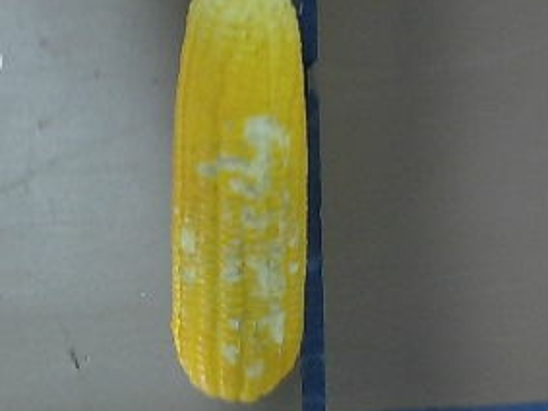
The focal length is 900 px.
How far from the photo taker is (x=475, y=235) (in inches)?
14.95

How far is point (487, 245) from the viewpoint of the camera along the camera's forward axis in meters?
0.383

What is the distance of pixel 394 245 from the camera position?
14.89 inches

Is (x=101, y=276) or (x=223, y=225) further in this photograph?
(x=101, y=276)

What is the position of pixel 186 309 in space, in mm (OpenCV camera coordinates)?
(-32, 37, 329)

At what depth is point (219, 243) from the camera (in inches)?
12.29

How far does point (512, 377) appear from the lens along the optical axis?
0.416 m

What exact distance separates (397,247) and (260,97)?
113 mm

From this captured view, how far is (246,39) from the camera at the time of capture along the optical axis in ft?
0.949

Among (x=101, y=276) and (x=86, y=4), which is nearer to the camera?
(x=86, y=4)

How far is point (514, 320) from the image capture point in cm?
40.2

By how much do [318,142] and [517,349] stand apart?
0.136 m

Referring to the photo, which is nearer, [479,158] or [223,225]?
[223,225]

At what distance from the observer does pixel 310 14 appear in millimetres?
329

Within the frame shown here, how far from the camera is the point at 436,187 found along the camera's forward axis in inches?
14.47

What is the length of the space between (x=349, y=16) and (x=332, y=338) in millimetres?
143

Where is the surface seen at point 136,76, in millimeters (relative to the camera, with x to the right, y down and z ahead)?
(-52, -48, 333)

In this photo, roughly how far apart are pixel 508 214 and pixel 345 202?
0.219ft

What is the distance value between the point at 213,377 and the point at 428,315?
10.6 centimetres

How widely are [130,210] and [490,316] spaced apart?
6.34 inches

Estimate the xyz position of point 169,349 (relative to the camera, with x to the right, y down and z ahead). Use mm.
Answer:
(-45, 62, 392)

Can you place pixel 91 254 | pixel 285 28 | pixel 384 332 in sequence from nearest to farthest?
pixel 285 28 → pixel 91 254 → pixel 384 332

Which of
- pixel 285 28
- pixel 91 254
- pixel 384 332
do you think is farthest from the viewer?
pixel 384 332
